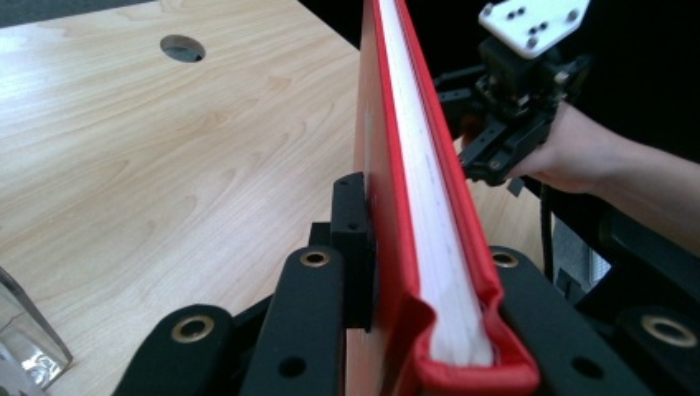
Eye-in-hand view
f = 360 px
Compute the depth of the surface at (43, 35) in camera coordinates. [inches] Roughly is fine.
~14 in

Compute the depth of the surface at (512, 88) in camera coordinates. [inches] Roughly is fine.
~9 in

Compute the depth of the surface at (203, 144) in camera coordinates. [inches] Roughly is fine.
~14 in

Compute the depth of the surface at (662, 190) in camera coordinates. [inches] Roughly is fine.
~12 in

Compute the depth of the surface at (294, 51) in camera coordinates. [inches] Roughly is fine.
~20 in

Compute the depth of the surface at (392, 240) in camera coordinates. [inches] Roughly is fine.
~3 in

